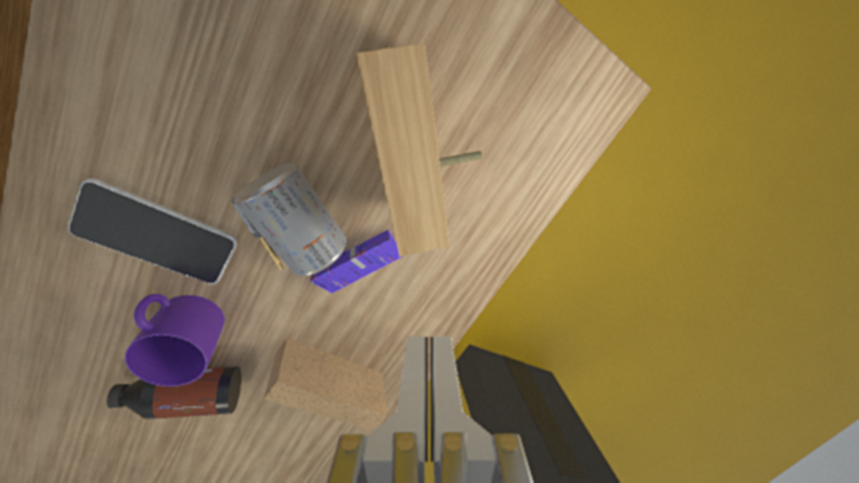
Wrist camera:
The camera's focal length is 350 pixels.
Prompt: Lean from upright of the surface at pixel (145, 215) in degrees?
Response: 90°

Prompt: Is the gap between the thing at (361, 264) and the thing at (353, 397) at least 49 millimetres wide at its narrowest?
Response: yes

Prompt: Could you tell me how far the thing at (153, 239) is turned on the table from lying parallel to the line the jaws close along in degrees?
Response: 34°

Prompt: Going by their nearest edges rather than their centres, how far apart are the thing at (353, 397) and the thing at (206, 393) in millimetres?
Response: 51 millimetres

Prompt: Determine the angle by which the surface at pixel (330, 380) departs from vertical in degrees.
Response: 0°

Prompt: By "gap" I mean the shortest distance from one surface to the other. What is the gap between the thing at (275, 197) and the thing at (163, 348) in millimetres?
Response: 132 millimetres

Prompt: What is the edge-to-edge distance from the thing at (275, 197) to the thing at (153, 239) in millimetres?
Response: 54 millimetres

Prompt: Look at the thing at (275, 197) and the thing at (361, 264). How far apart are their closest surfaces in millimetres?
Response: 25 millimetres

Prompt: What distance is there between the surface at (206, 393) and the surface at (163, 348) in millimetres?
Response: 82 millimetres

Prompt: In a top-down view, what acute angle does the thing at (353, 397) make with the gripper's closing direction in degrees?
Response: 38°

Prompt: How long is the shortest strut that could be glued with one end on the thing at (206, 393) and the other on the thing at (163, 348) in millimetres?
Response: 33 millimetres

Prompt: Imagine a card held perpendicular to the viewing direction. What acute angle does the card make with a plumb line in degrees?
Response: 60°

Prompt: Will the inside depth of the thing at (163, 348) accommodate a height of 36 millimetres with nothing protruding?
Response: yes

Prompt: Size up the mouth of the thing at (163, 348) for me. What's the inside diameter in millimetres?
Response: 80 millimetres

